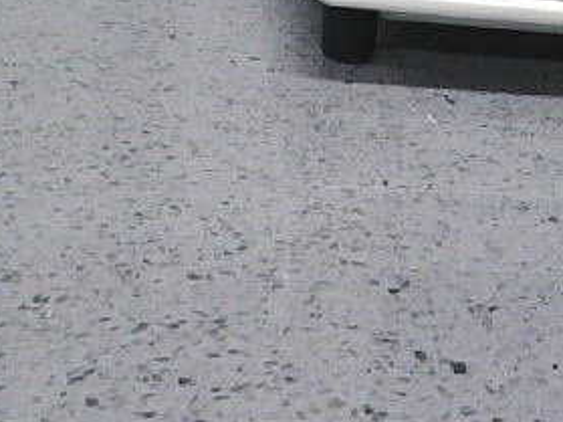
- How much distance separates the camera from the spot at pixel (469,271)?
- 23.3 cm
- Going by depth from the camera, is the spot at pixel (416,59) the nearer one relative to the spot at pixel (259,261)?
- nope
- I need to know which of the spot at pixel (105,410) and the spot at pixel (418,198) is farther from the camera.
- the spot at pixel (418,198)
- does the camera sit more than 14 cm from the spot at pixel (142,29)
- yep
- How far is the spot at pixel (376,118) from where the picture was taken?
- 29.8 cm
